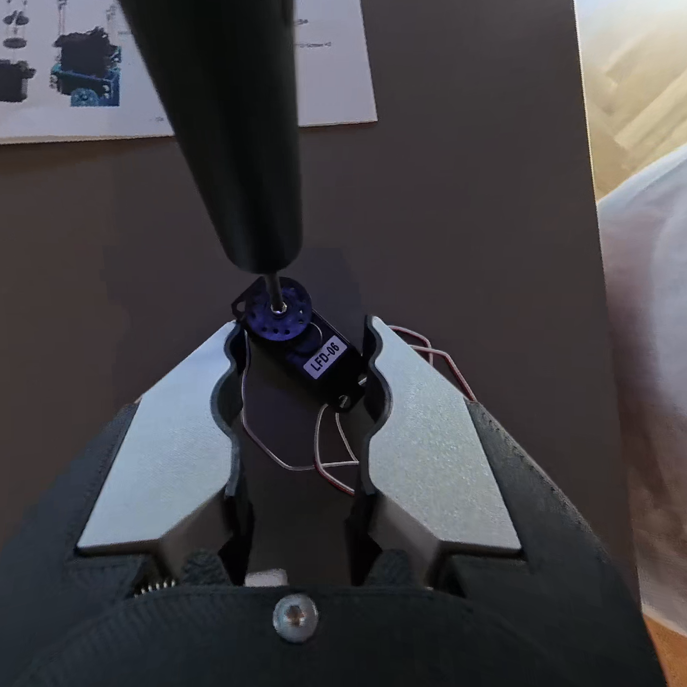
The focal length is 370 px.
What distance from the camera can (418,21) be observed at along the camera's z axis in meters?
0.208

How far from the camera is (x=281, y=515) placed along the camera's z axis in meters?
0.145

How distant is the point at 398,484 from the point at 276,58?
7.0 centimetres

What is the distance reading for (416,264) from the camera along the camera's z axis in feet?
0.580

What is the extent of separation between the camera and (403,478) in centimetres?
7.4

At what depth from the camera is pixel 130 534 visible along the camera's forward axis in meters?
0.059

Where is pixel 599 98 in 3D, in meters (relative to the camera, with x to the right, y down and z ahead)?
(0.961, -0.928, 1.585)

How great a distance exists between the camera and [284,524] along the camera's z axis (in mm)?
144

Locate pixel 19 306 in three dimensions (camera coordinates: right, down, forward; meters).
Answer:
(-0.141, -0.016, 0.149)

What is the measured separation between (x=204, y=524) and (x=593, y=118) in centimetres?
197.8

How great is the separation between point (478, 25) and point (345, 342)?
0.196m

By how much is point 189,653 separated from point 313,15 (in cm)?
26.1

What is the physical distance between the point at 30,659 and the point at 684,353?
215mm

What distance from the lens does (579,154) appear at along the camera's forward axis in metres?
0.200

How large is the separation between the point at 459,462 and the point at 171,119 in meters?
0.079

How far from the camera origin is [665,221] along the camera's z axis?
18.2 cm

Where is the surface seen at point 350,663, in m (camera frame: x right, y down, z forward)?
(0.001, 0.039, 0.045)

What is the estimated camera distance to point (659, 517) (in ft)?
0.591
